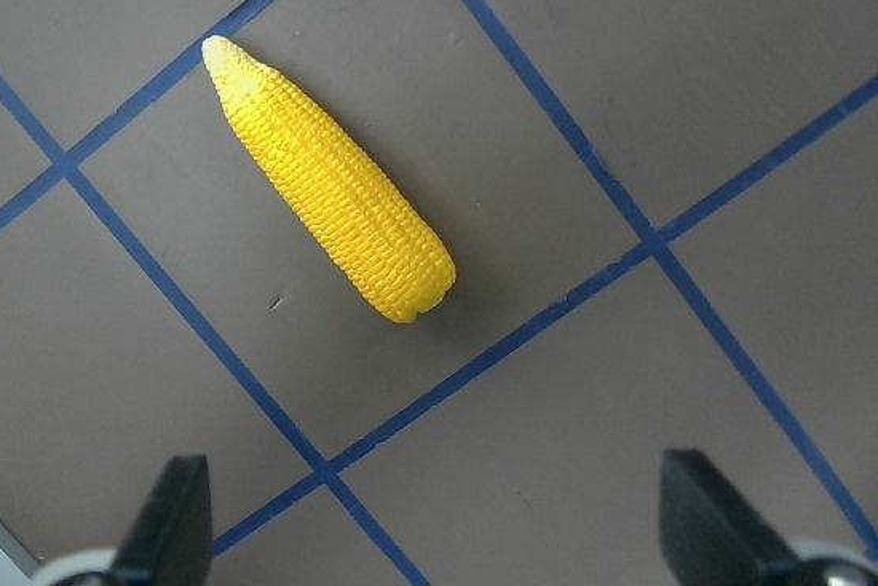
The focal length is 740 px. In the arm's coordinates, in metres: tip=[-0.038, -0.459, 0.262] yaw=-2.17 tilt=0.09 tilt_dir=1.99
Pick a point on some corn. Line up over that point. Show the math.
Corn: at (344, 198)
Going straight down, the gripper lands at: (415, 238)
Gap right in the image ≈ -0.036 m
Gap up in the image ≈ 0.023 m
Image right, in the arm's axes = (cos(yaw), sin(yaw)) = (cos(-2.17), sin(-2.17)) = (-0.564, -0.826)
Image up, in the arm's axes = (-sin(yaw), cos(yaw)) = (0.826, -0.564)
Move = gap right * image right + gap up * image up = -0.036 * (-0.564, -0.826) + 0.023 * (0.826, -0.564) = (0.039, 0.017) m
Goal = tip + move = (-0.038, -0.459) + (0.039, 0.017) = (0.001, -0.442) m
Distance to move = sqrt(0.039^2 + 0.017^2) = 0.043 m
Lined up to begin with (within 0.02 m)? 0.043 >= 0.02, so no
